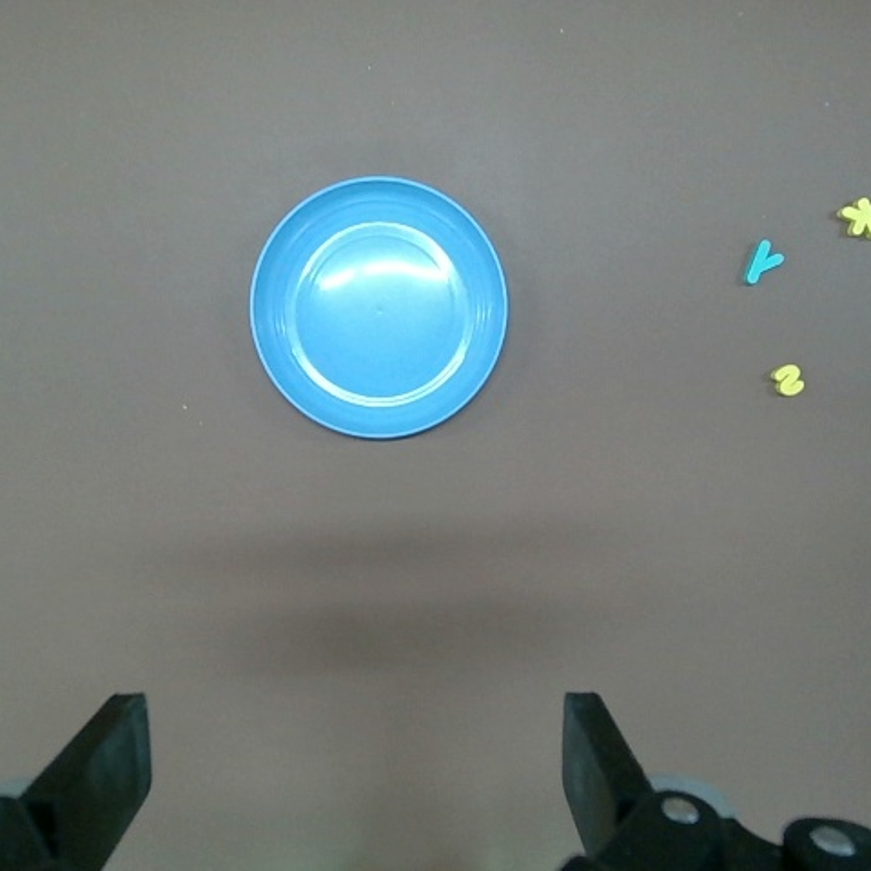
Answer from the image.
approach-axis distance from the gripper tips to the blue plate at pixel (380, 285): 0.40 metres
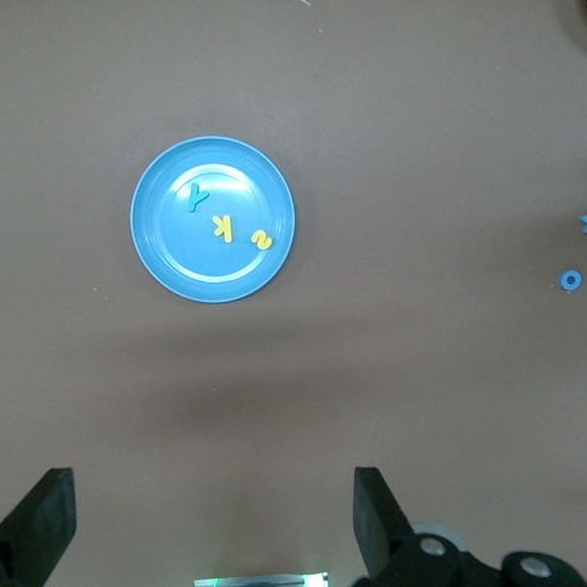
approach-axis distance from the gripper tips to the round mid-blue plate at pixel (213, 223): 0.43 metres
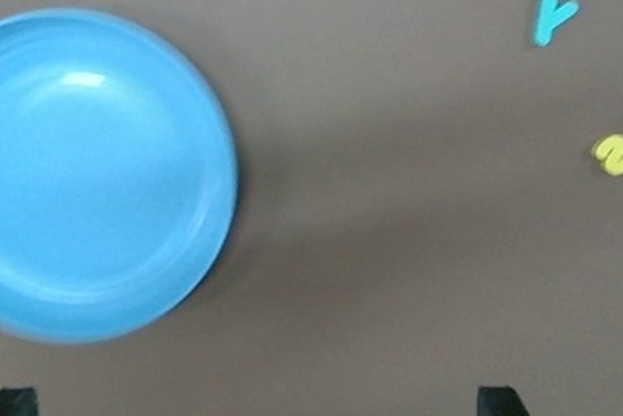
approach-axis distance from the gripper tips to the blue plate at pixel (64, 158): 0.29 metres
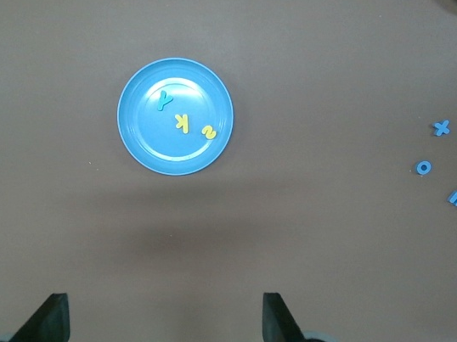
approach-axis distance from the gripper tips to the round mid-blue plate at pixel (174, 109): 0.42 metres
